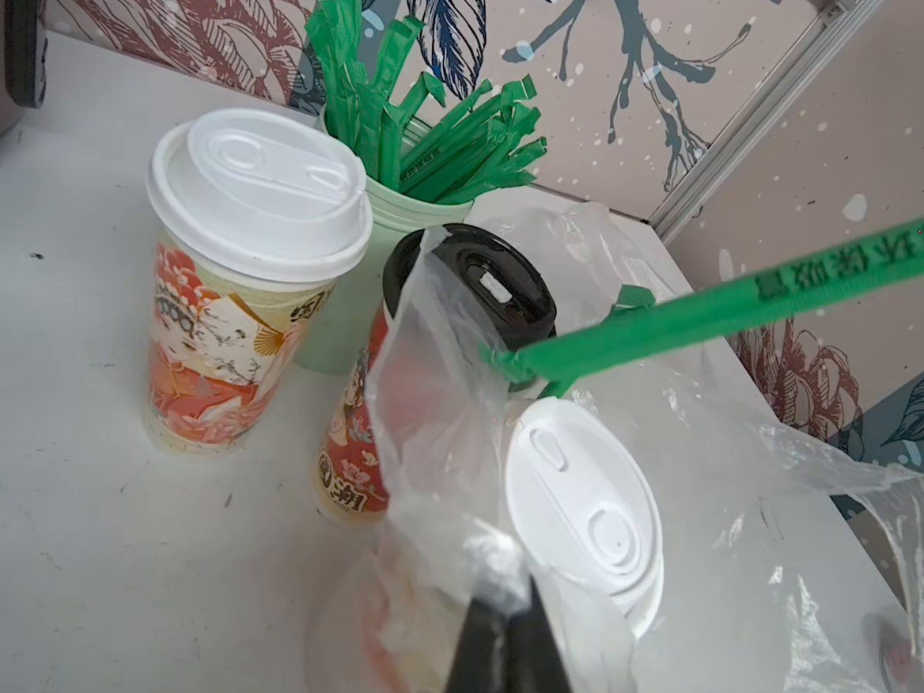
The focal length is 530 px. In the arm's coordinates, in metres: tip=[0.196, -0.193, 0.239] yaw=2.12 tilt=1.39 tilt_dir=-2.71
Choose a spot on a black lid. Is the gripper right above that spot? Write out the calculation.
Black lid: pixel (475, 255)
Spot straight below the gripper: (500, 597)
Offset right in the image ~ 0.014 m, after correcting for the viewing angle (in raw pixels, the point is left of the landing spot)
Offset up in the image ~ 0.167 m
Image right, in the arm's axes = (cos(yaw), sin(yaw)) = (cos(2.12), sin(2.12)) = (-0.522, 0.853)
Image up, in the arm's axes = (-sin(yaw), cos(yaw)) = (-0.853, -0.522)
Move = offset right * image right + offset up * image up = 0.014 * (-0.522, 0.853) + 0.167 * (-0.853, -0.522) = (-0.150, -0.075) m
Target = tip + move = (0.196, -0.193) + (-0.150, -0.075) = (0.046, -0.268) m
Length of the move = sqrt((-0.150)**2 + (-0.075)**2) = 0.168 m
Lined up (within 0.02 m)? 0.168 >= 0.02, so no
